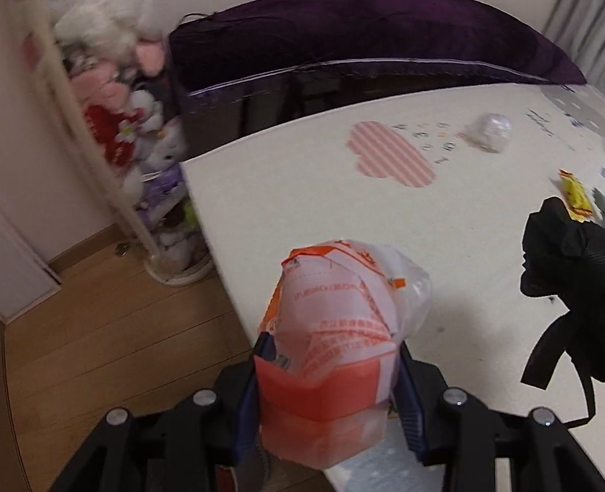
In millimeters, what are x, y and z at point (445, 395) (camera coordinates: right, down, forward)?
(37, 39, 66)

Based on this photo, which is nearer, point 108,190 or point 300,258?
point 300,258

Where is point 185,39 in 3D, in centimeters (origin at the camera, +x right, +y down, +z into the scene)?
(-21.8, -37.3, 43.1)

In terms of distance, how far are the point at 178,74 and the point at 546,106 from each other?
34.42 inches

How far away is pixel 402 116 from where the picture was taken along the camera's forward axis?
477mm

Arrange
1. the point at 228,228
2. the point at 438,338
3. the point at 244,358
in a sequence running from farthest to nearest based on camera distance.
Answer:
the point at 244,358 → the point at 228,228 → the point at 438,338

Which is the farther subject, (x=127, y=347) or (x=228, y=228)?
(x=127, y=347)

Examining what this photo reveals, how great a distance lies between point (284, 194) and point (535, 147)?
1.628 feet

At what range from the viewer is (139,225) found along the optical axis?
636mm

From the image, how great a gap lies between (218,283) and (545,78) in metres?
1.290

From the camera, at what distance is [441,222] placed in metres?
0.352

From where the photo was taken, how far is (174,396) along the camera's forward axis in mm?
695

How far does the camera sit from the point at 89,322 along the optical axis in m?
0.806

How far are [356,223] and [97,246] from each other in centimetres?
99.8

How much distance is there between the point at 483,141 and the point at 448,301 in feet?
1.003

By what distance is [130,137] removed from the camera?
1.563 ft

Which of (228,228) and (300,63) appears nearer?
(228,228)

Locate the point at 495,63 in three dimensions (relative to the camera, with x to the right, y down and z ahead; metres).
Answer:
(0.509, -0.514, 0.604)

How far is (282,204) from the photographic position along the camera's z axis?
1.216 feet

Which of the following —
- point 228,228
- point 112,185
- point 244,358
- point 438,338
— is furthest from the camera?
point 244,358

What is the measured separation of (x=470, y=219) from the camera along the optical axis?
0.354m

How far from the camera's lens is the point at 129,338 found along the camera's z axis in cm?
78.0

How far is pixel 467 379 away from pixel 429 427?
0.248 metres
